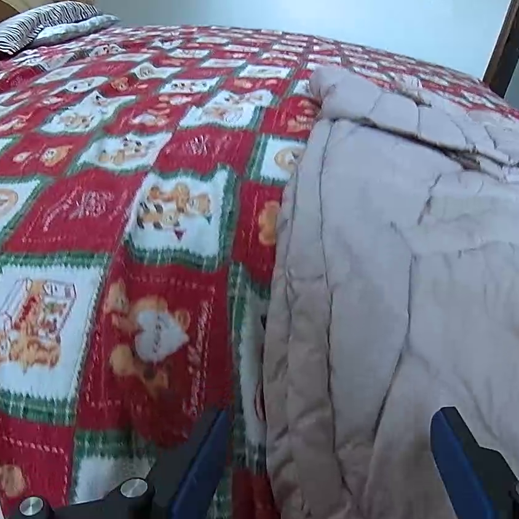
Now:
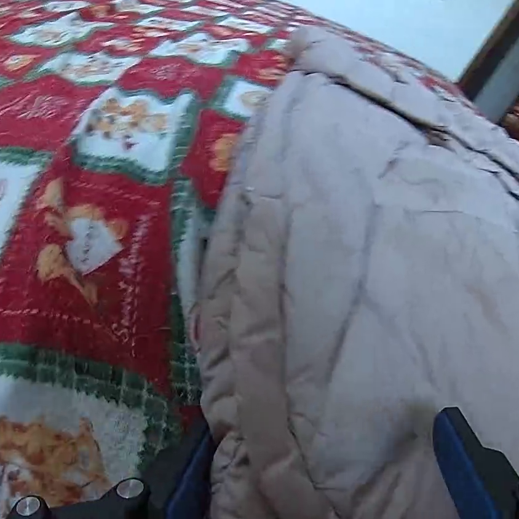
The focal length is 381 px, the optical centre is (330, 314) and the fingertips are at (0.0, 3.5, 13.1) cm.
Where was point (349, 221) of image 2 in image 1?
[389, 285]
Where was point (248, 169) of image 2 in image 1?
[289, 253]
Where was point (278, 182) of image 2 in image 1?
[317, 262]
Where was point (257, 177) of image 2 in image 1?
[298, 260]
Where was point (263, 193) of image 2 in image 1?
[305, 276]
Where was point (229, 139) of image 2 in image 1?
[271, 208]
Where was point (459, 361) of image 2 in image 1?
[502, 395]
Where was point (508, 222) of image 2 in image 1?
out of view
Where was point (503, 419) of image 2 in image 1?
out of view
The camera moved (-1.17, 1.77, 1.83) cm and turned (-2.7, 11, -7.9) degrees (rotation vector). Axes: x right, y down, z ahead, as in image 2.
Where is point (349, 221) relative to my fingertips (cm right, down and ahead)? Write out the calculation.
In image 1: (389, 285)
Lens distortion: small
With the camera's turn undone = (389, 285) rotated by (2.7, -11, 7.9) degrees = (320, 271)
Disparity in y = 271 - 221 = 50 px
Pixels from centre = 271 - 314 = -43 px
Depth = (focal length · move down - pixels from centre · move ahead) / disparity = (381 · 1.77 - (-43) · 1.83) / 50 = (674.37 - (-78.69)) / 50 = 753.06 / 50 = 15.1 cm
Right of the camera = (x - centre x) · depth / focal length = (349 - 330) · 15.1 / 381 = 0.8 cm
Down from the camera = (y - centre y) · depth / focal length = (221 - 314) · 15.1 / 381 = -3.7 cm
From the fingertips = (right, down, depth) - fingertips = (0.8, -3.7, 15.1) - (0.0, 3.5, 13.1) = (0.8, -7.2, 2.0) cm
Is that point where the fingertips would close? no
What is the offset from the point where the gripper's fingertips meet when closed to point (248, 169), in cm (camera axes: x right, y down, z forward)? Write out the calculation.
In image 1: (289, 253)
Lens distortion: too large to triangulate
Depth by eye ≈ 15.2 cm
Right of the camera ≈ -3.6 cm
Down from the camera ≈ -6.2 cm
From the fingertips = (right, down, depth) - fingertips = (-3.6, -6.2, 15.2) - (0.0, 3.5, 13.1) = (-3.6, -9.7, 2.1) cm
Is that point where the fingertips would close? no
